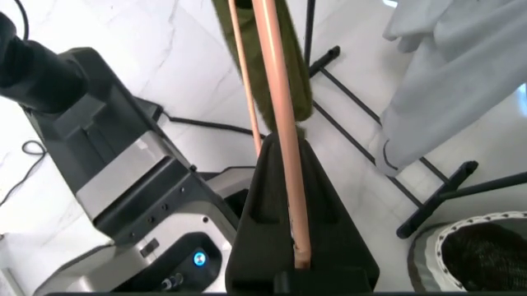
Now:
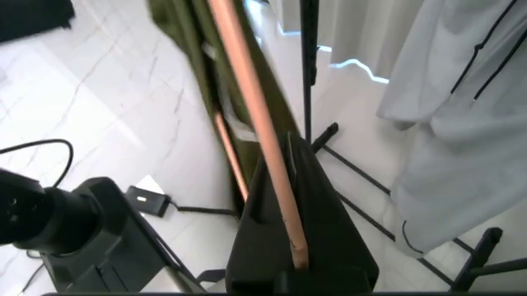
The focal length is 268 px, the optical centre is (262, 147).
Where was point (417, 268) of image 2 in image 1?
[391, 190]
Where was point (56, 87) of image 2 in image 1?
out of view
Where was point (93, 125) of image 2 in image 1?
[81, 27]
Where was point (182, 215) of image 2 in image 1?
[174, 125]
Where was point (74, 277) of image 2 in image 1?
[61, 136]
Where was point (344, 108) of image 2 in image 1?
[349, 33]
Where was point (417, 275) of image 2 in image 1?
[390, 196]
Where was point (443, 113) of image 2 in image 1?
[449, 16]
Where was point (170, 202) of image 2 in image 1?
[163, 112]
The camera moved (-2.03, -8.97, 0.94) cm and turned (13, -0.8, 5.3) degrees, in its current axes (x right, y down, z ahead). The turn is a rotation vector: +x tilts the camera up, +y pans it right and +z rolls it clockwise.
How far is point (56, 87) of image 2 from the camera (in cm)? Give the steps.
Same point in image 1: out of view, so can't triangulate
Estimated depth ≈ 164.1 cm
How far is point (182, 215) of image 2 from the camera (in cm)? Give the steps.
Same point in image 1: (174, 125)
Lens distortion: small
Without the rotation = (174, 125) rotated by (-13, 0.8, -5.3) degrees = (178, 194)
Parallax in y = 194 − 215 = -21 px
Pixels from centre = 194 − 147 = 47 px
Depth = (focal length × move down − pixels from centre × move ahead) ÷ parallax = (268 × (-8.97) − 47 × 0.94) ÷ (-21) = (-2403.96 − 44.18) ÷ (-21) = -2448.14 ÷ (-21) = 116.6 cm
